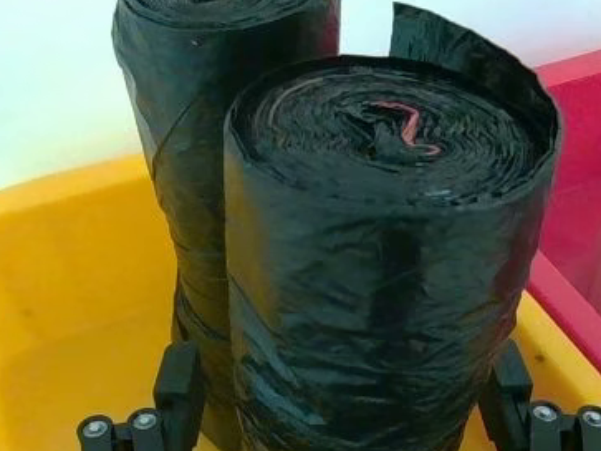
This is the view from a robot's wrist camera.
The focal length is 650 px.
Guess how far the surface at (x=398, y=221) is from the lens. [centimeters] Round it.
Close to 8 cm.
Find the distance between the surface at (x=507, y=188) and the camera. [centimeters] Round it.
8 cm, roughly.
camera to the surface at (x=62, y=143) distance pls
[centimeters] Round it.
The surface at (x=62, y=143) sits about 26 cm away.
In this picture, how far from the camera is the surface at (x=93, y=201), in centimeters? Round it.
Approximately 24 cm.
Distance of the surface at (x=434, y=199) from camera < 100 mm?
Yes
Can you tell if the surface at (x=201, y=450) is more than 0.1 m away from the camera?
Yes
